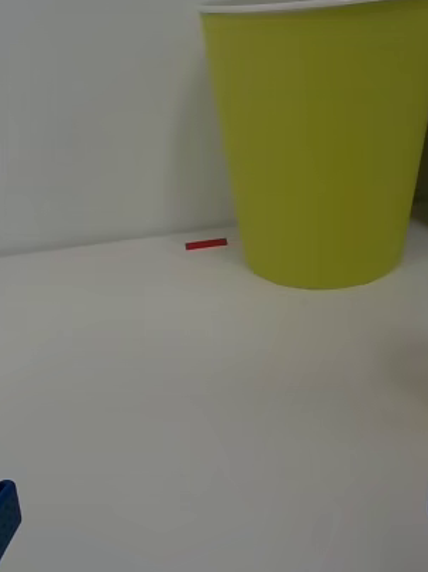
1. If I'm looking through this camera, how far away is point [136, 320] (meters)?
Its depth is about 0.497 meters.
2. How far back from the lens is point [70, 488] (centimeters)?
Close to 33.1 centimeters.
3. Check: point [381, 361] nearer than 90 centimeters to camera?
yes
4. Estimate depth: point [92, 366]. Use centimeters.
That's 44.2 centimeters.
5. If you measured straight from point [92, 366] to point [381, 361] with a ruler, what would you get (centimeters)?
~22.4 centimeters
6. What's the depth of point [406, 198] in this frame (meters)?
0.490 meters.
